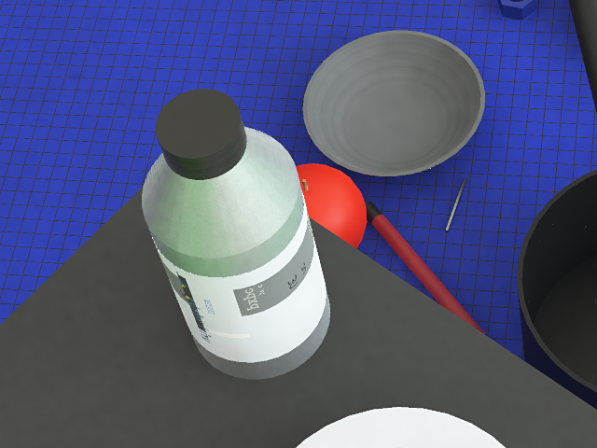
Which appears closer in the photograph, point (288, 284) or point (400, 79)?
point (288, 284)

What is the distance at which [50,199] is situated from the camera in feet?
3.667

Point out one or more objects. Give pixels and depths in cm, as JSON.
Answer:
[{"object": "pen", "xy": [417, 264], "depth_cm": 103.4}]

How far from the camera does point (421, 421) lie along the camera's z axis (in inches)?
23.35

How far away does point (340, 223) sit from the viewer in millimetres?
1008

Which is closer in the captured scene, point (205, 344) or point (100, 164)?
point (205, 344)

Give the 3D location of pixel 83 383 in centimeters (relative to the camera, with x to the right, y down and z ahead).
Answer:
(-8.9, 6.6, 65.1)

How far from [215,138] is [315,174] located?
48.2cm

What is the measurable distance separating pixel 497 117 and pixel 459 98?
3.0cm

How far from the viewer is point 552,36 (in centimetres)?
113.4

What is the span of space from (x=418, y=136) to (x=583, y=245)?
0.153 metres

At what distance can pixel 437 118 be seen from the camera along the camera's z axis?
1104 millimetres

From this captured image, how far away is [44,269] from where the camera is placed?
1086mm

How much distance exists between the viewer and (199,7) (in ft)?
3.926

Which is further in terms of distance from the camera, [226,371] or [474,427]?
[226,371]

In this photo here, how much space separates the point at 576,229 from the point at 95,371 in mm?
428

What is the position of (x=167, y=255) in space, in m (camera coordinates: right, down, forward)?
(-0.048, 0.011, 0.576)

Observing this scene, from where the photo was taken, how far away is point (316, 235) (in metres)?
0.674
